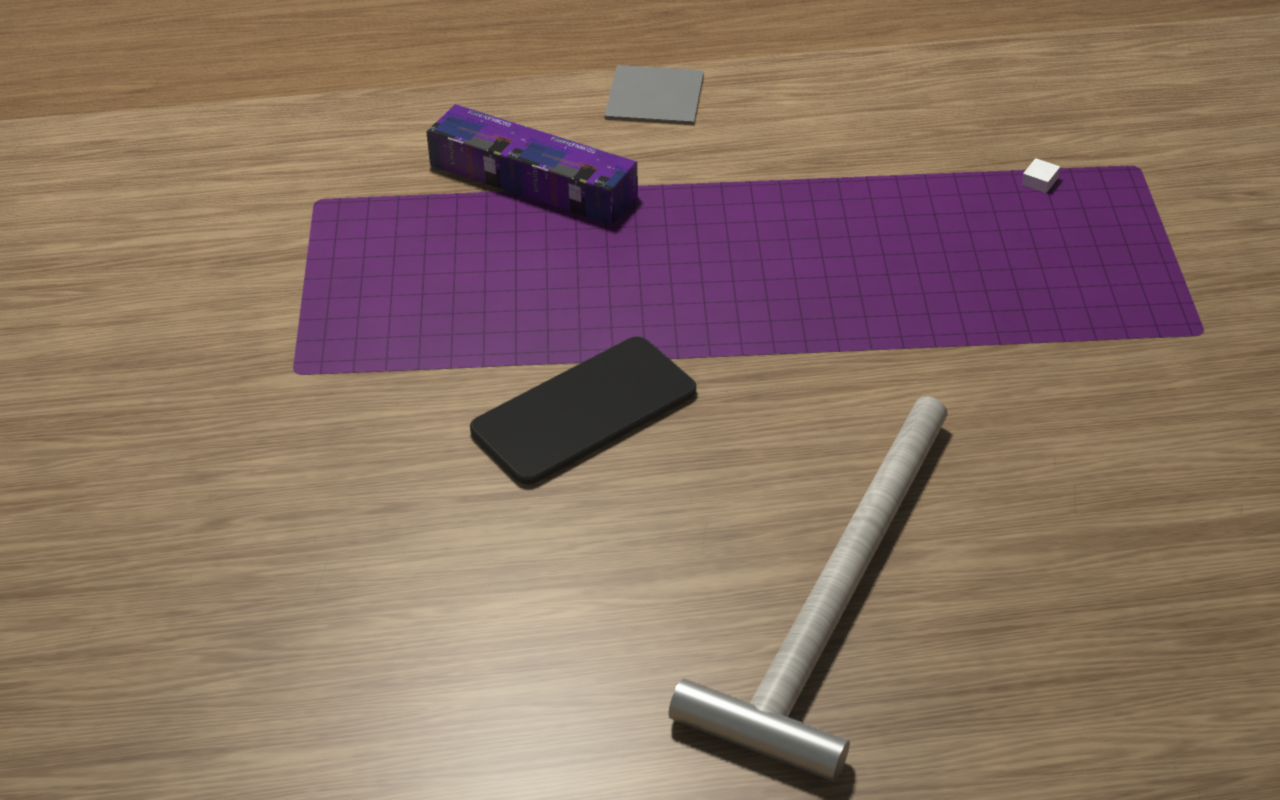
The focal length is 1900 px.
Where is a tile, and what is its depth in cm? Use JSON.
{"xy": [654, 95], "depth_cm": 167.5}
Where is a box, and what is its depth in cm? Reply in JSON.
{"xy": [533, 164], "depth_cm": 155.0}
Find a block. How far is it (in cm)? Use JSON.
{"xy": [1040, 175], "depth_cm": 156.9}
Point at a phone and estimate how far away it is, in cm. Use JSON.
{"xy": [582, 409], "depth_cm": 138.3}
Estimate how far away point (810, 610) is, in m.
1.222
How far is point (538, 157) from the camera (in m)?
1.557
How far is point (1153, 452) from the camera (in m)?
1.354
